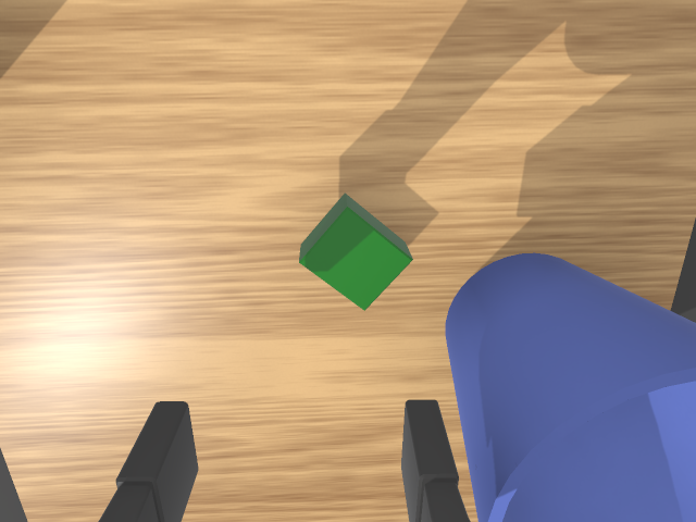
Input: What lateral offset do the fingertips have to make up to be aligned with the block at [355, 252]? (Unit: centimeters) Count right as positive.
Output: +1.4
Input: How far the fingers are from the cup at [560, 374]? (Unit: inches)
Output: 2.3
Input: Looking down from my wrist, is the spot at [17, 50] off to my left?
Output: yes
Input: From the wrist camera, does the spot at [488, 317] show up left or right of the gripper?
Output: right
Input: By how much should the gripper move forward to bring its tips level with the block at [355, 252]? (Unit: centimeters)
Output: 5.1
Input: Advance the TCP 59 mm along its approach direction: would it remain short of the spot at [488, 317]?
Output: no
